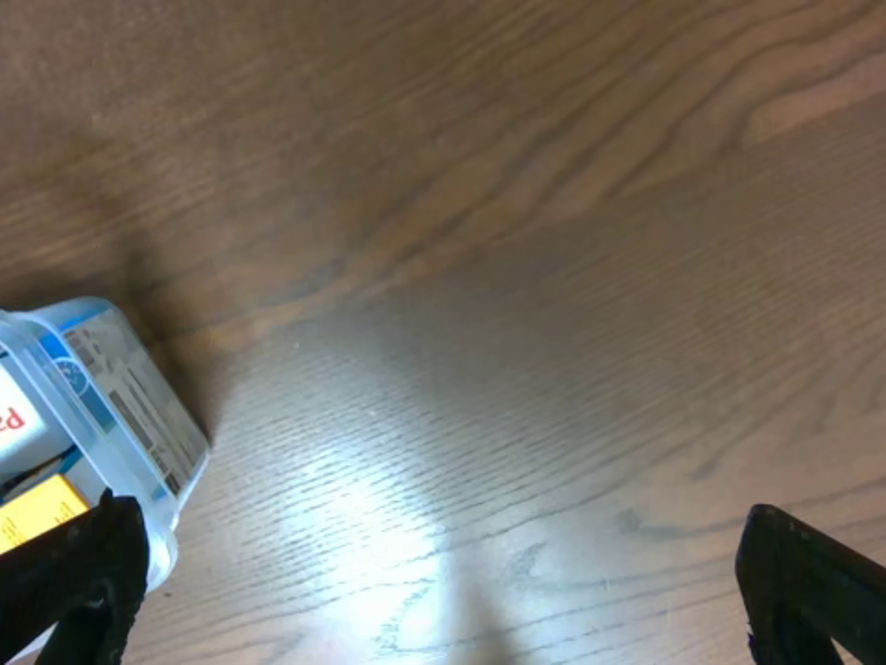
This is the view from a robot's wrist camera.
### The yellow box at x=50, y=505: still ahead of the fingertips after they advance 20 centimetres in the direction they face?
nope

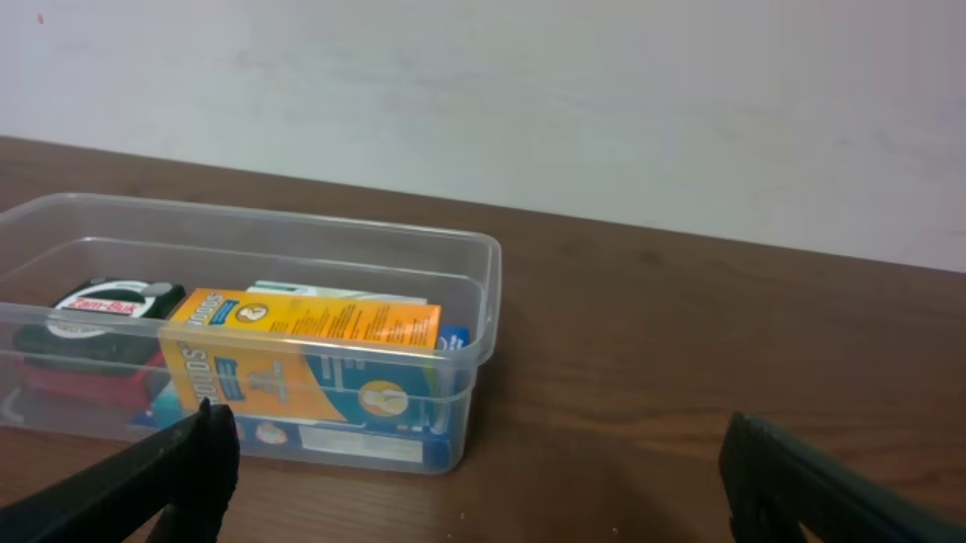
### The yellow box at x=263, y=382: still ahead of the fingertips after they advance 22 centimetres in the direction they face?
nope

